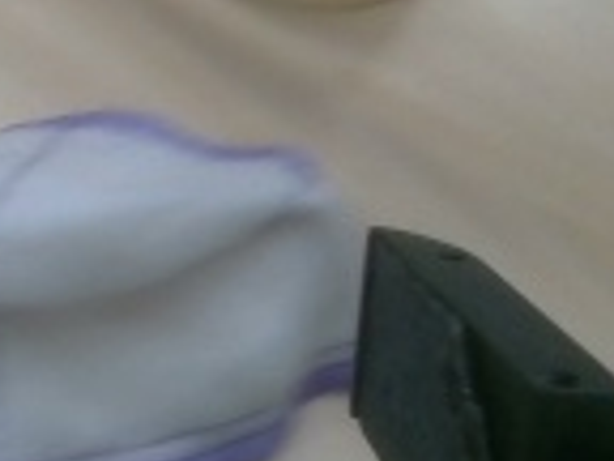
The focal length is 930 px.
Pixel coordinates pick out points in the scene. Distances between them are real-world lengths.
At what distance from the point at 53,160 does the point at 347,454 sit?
0.078 meters

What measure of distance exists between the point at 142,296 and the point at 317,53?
8.3cm

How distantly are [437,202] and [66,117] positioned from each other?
3.22 inches

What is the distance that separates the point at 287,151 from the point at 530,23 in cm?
7.1

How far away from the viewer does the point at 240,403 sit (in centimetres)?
17.3

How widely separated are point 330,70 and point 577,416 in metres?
0.151

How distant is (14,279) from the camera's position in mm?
144

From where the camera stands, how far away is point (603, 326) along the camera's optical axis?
0.205 meters

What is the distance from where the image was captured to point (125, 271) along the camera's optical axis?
6.04 inches

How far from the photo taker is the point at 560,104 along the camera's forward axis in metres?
0.228

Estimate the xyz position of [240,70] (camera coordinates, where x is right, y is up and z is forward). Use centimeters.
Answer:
(-1.6, 3.6, 21.3)

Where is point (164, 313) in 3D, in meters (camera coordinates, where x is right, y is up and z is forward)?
(-0.026, -0.015, 0.165)

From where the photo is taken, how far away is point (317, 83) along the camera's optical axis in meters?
0.216

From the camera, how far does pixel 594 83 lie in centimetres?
23.2

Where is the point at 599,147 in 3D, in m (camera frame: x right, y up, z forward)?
(0.062, 0.018, 0.225)

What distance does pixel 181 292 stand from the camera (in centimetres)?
16.5

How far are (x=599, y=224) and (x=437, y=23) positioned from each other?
58 mm

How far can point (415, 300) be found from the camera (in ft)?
0.310
